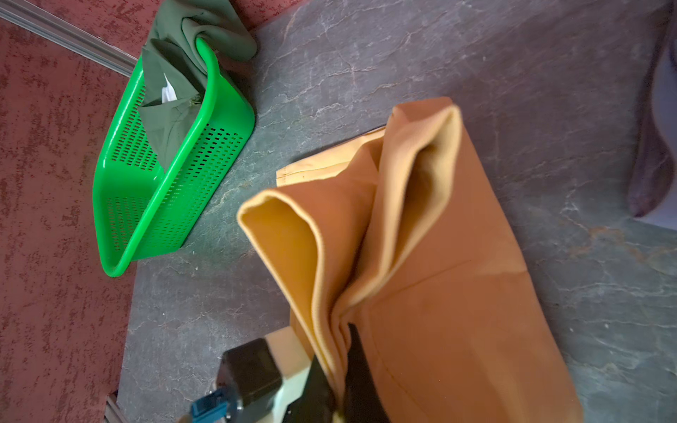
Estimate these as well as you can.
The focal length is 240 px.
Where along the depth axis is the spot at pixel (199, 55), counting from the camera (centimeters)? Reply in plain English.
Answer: The estimated depth of the spot at pixel (199, 55) from the camera is 31 centimeters.
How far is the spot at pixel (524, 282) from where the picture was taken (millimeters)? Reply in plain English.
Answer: The estimated depth of the spot at pixel (524, 282) from the camera is 177 millimeters.
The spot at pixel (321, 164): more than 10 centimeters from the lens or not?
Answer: yes
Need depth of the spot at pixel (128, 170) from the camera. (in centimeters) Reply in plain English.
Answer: The z-distance from the camera to the spot at pixel (128, 170) is 50 centimeters.
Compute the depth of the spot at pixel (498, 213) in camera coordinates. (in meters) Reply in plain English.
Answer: Seen from the camera, the spot at pixel (498, 213) lies at a depth of 0.19 meters.
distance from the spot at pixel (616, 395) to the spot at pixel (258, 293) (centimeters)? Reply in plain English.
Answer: Measured point to point, the spot at pixel (616, 395) and the spot at pixel (258, 293) are 34 centimeters apart.
